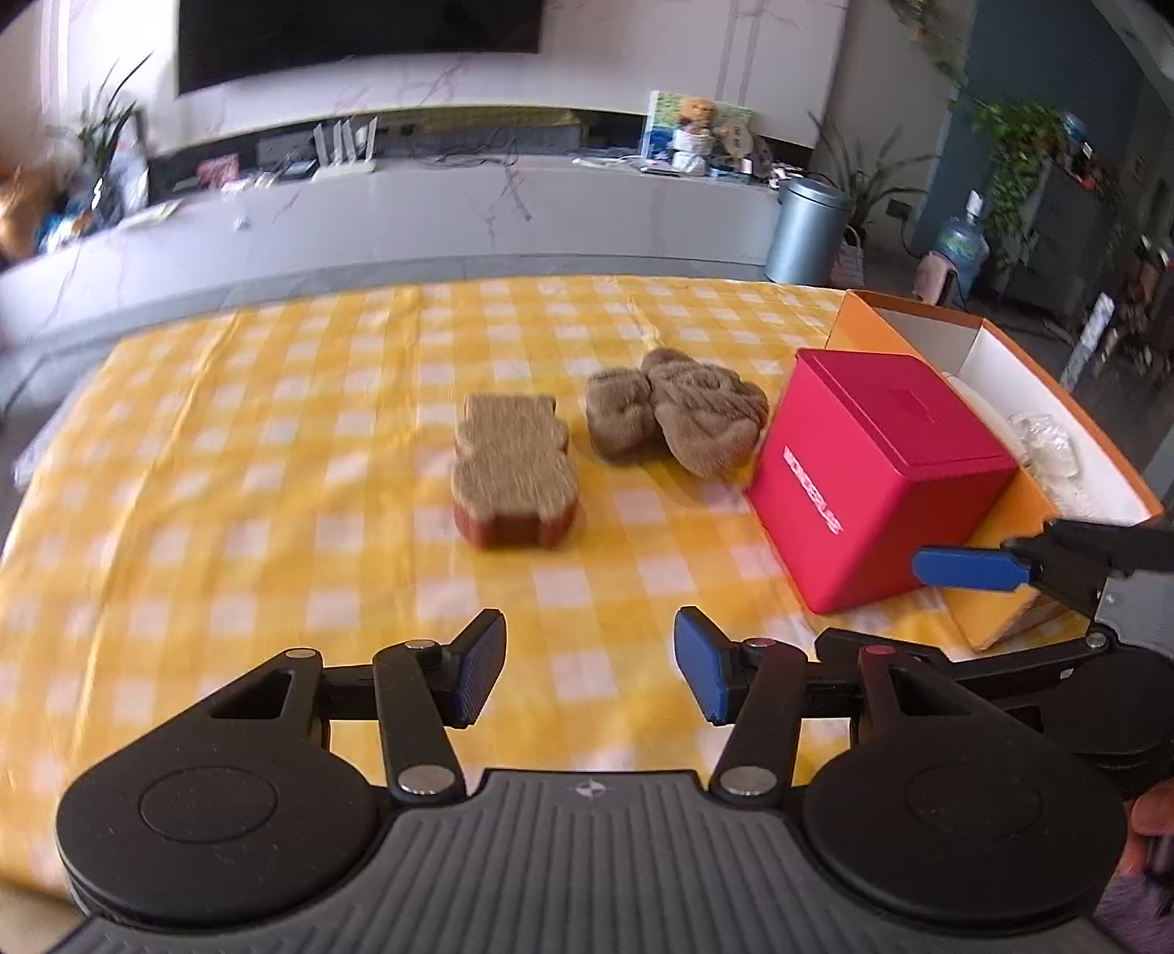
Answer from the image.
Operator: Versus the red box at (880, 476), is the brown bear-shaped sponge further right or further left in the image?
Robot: Left.
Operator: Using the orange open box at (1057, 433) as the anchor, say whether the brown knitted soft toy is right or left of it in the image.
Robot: Left.
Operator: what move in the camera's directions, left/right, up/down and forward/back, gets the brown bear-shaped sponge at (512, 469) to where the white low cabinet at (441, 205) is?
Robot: 40.5 cm to the left; 84.5 cm up; 113.5 cm forward.
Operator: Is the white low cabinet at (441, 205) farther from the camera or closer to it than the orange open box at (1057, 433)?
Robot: Farther.
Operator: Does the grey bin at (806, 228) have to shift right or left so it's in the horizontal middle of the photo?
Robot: Left.
